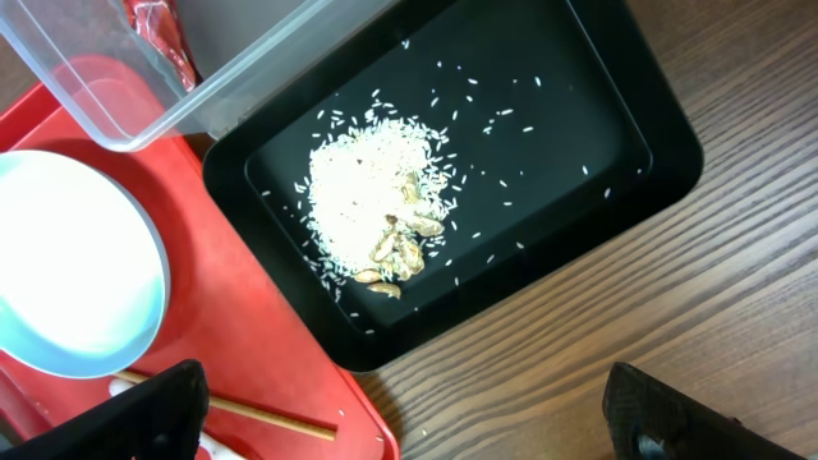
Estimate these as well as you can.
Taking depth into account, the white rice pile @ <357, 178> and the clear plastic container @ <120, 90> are 149 millimetres apart.
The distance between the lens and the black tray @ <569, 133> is 277 millimetres.
